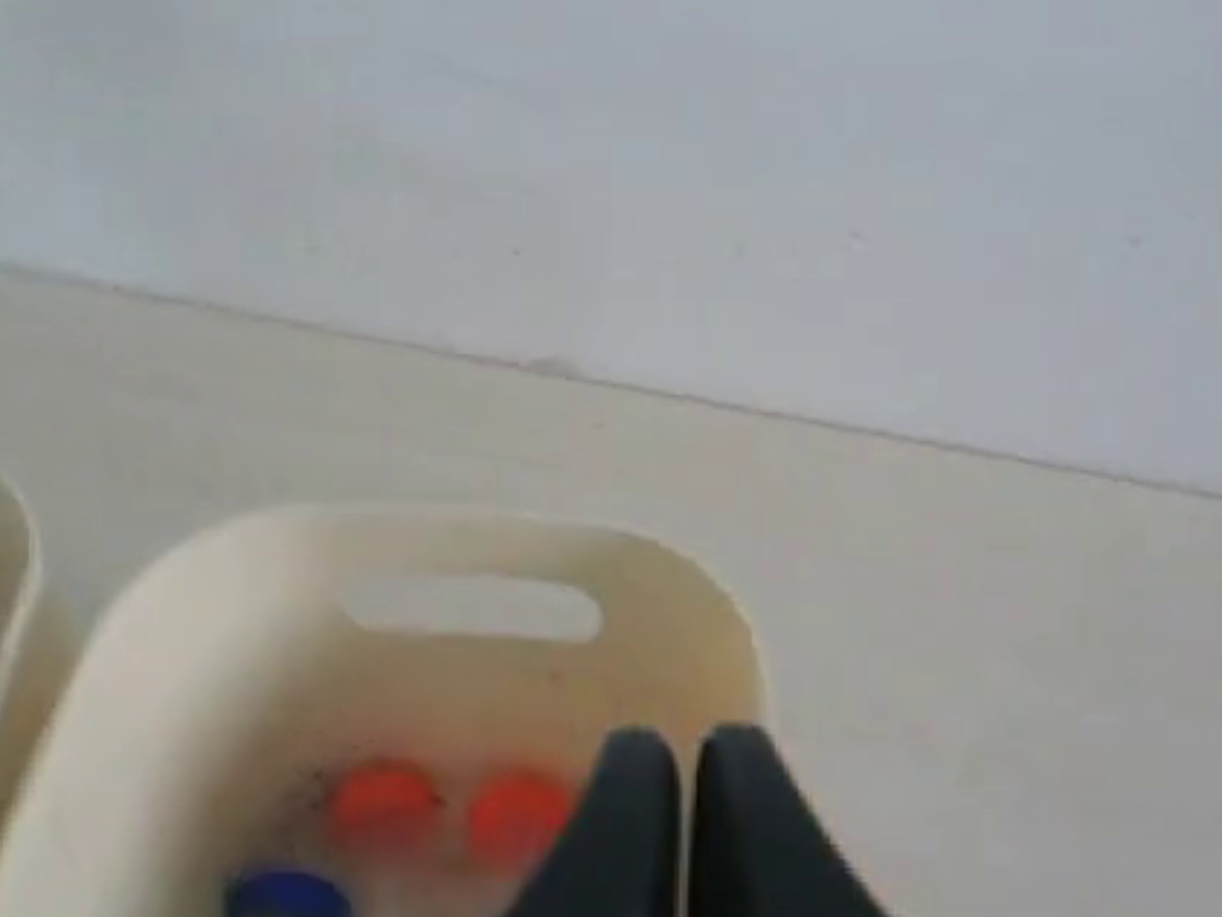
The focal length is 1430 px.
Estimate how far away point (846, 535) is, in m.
0.592
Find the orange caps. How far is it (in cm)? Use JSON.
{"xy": [381, 802], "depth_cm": 48.1}
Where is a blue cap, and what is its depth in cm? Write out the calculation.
Position in the image: (285, 903)
Edge pixels: (224, 909), (352, 909)
Size in pixels = 352 − 224 = 128 px
Physical size ≈ 3.9 cm
Depth = focal length × physical size / size in pixels = 1430 × 3.9 / 128 = 43.6 cm
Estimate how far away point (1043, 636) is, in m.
0.557
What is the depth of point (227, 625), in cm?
41.8
